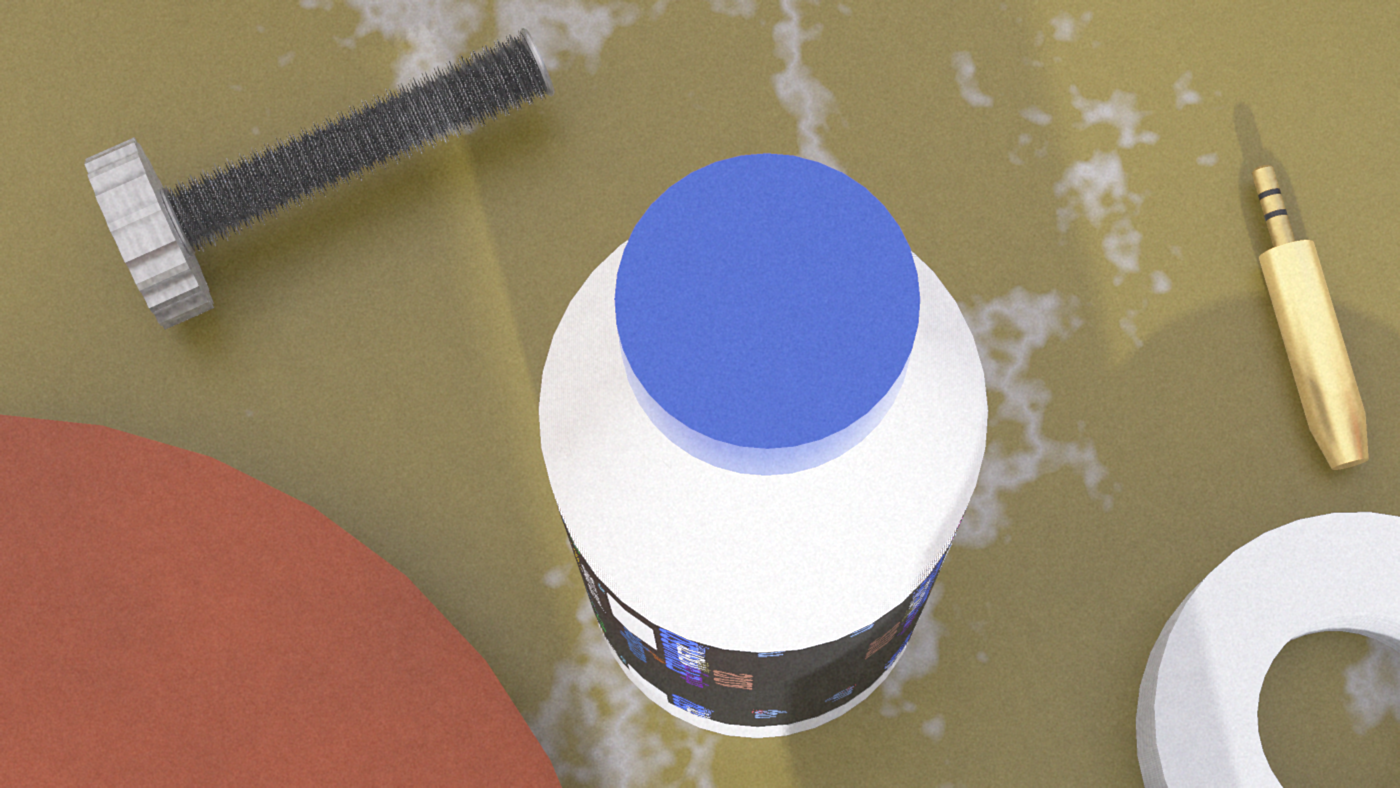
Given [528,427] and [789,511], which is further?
[528,427]

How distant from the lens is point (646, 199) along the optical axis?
431mm

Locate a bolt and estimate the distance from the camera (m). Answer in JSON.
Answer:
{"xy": [291, 171], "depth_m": 0.413}

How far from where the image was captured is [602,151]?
17.04 inches

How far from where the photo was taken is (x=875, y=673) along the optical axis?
0.383 meters

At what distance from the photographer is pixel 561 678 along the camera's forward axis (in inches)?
16.26

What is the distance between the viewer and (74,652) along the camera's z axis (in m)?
0.407

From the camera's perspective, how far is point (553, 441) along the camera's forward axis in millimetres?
306

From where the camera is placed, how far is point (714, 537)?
0.289 meters

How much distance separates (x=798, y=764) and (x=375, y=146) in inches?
4.52

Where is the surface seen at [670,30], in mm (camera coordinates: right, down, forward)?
(-5, -59, 437)

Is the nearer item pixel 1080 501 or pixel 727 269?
pixel 727 269

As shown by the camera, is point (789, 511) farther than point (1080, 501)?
No

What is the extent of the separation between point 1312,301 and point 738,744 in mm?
112

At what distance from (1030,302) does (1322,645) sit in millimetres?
70

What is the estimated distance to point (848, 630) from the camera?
317mm

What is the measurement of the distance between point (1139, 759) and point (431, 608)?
109 mm

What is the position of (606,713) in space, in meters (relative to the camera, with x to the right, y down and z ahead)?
(-0.014, 0.049, 0.412)
